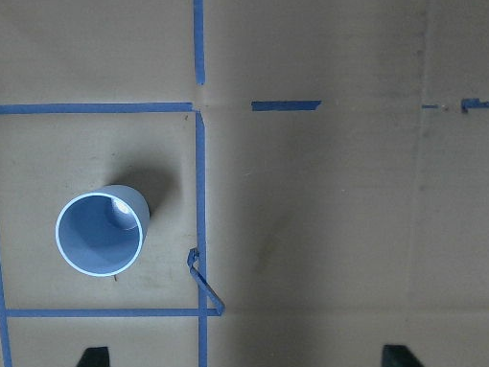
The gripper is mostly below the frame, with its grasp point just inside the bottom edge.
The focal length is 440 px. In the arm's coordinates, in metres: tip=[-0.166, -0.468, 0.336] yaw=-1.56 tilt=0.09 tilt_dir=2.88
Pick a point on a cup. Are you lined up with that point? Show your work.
Cup: at (101, 227)
Where the gripper would land: (231, 185)
Error right in the picture ≈ -0.142 m
Error up in the picture ≈ -0.041 m
Picture right, in the arm's axes = (cos(yaw), sin(yaw)) = (cos(-1.56), sin(-1.56)) = (0.011, -1.000)
Picture up, in the arm's axes = (-sin(yaw), cos(yaw)) = (1.000, 0.011)
Move = error right * picture right + error up * picture up = -0.142 * (0.011, -1.000) + (-0.041) * (1.000, 0.011) = (-0.043, 0.142) m
New position = tip + move = (-0.166, -0.468) + (-0.043, 0.142) = (-0.209, -0.326) m
Length of the move = sqrt((-0.043)^2 + 0.142^2) = 0.148 m
Lined up (within 0.02 m)? 0.148 >= 0.02, so no
